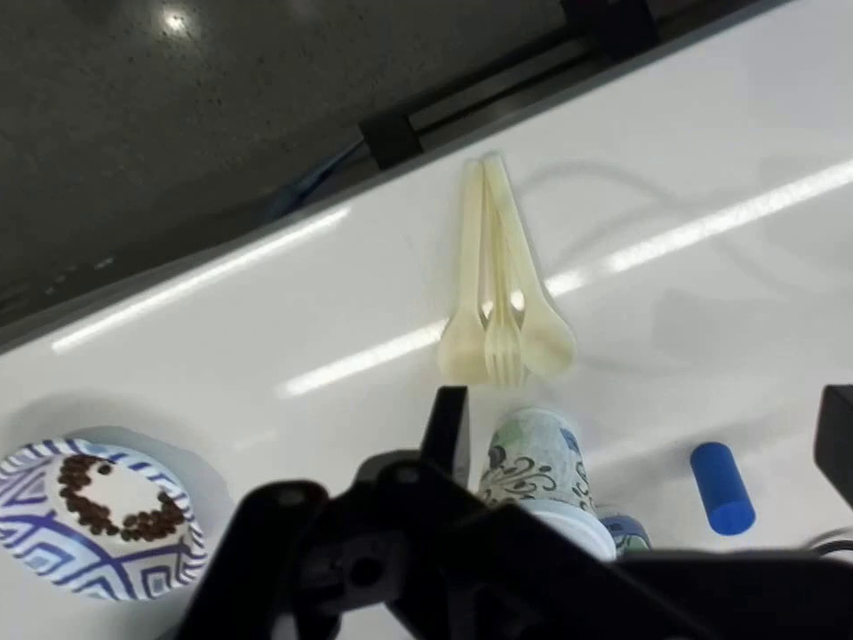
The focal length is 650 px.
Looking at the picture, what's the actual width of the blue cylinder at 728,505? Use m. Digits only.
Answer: 0.028
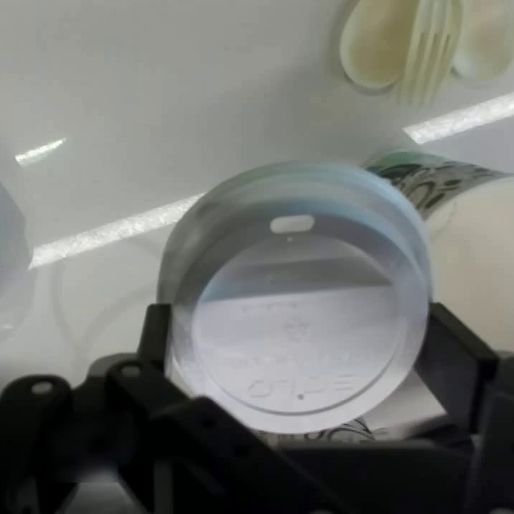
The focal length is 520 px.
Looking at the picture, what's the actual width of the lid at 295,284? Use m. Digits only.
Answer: 0.078
